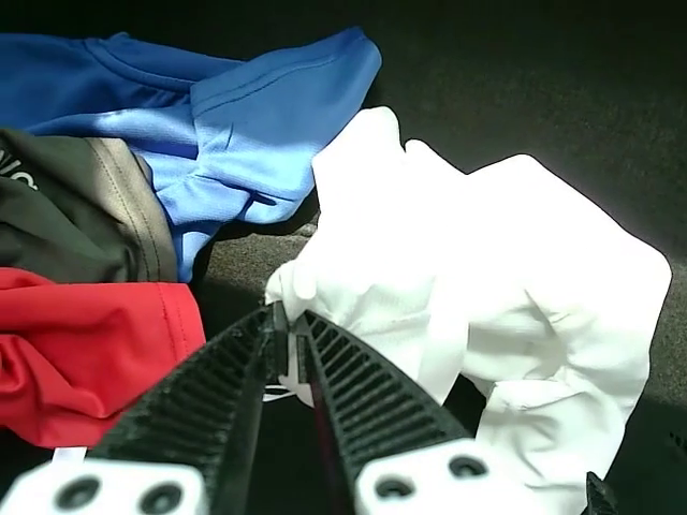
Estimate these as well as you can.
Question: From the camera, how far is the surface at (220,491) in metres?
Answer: 0.080

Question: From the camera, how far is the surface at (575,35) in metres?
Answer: 0.280

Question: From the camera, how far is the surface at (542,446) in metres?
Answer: 0.203

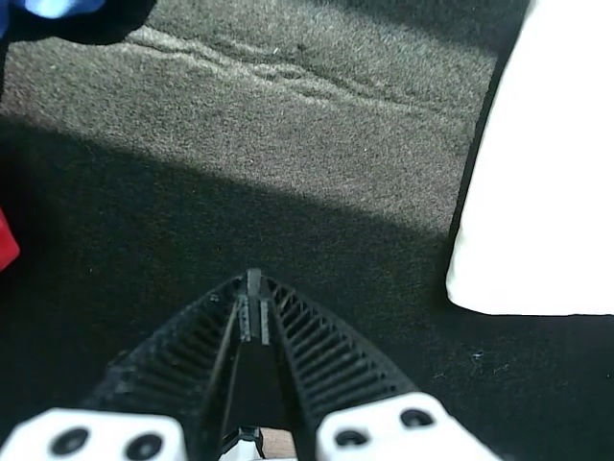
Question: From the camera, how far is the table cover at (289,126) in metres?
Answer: 0.201

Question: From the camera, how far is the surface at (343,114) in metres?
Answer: 0.200

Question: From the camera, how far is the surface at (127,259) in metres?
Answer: 0.220

